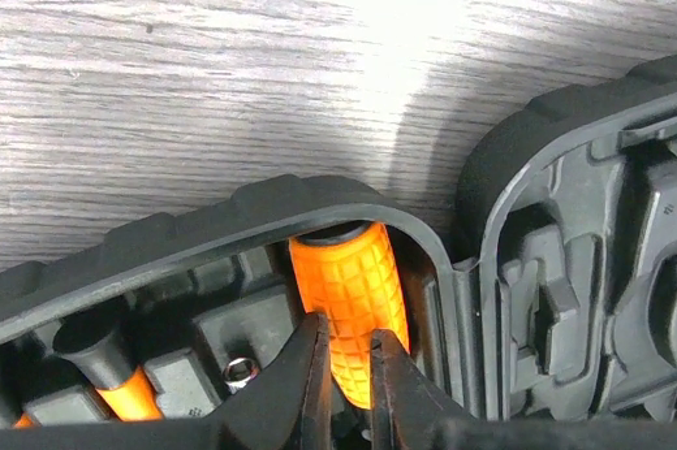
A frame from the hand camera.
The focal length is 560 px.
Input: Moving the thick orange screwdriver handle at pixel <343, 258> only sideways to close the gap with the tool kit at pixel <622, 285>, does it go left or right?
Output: right
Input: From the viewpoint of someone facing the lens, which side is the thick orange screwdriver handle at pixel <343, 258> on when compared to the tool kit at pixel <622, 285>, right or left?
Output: right
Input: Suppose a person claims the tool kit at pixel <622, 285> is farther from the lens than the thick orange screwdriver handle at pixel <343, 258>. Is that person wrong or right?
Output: right
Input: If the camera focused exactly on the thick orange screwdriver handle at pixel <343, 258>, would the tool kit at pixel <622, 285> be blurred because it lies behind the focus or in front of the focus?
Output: behind the focus
